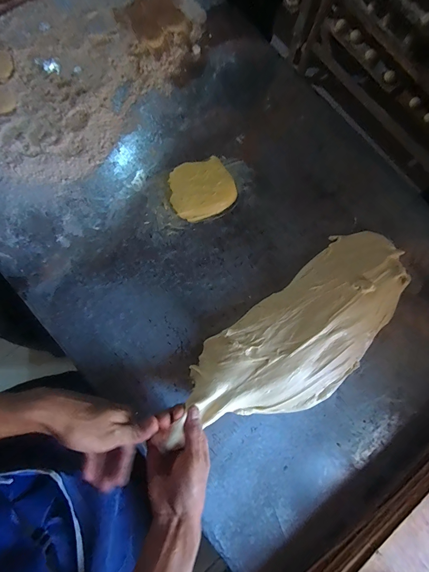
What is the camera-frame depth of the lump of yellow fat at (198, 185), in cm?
49.9
